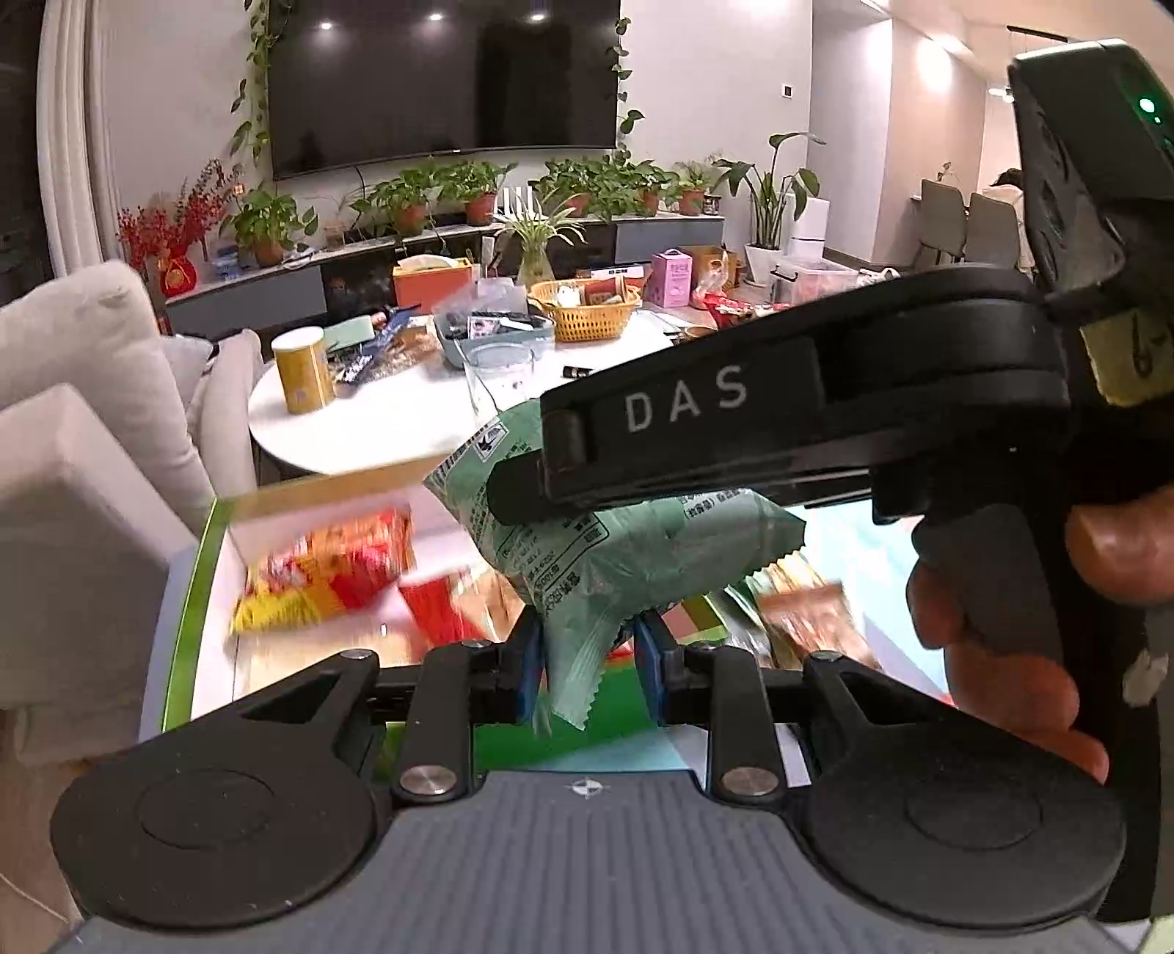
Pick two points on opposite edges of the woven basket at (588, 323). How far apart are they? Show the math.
True size: about 16.5 cm
Opposite edges: (545, 312), (637, 307)
Size in the image = sqrt((637 - 545)^2 + (312 - 307)^2) = 92 px
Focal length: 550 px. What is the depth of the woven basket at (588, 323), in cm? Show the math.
Depth = focal length * true size / size in the image = 550 * 16.5 / 92 = 98.6 cm
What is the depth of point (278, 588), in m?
0.295
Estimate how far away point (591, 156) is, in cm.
232.8
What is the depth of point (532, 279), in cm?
114.1
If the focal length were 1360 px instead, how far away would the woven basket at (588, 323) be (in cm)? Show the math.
Depth = focal length * true size / size in the image = 1360 * 16.5 / 92 = 243.9 cm
